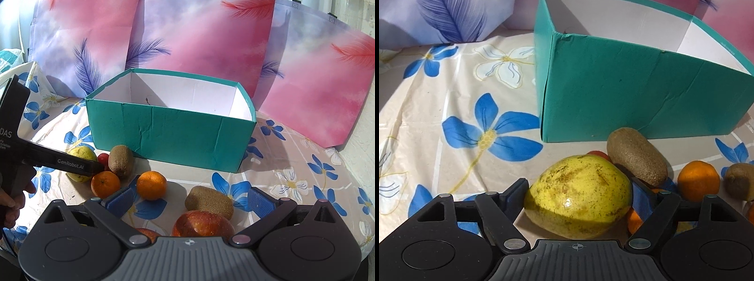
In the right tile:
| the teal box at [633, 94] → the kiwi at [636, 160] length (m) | 0.052 |
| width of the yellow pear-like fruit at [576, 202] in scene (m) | 0.051 |
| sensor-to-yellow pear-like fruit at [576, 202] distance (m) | 0.107 |
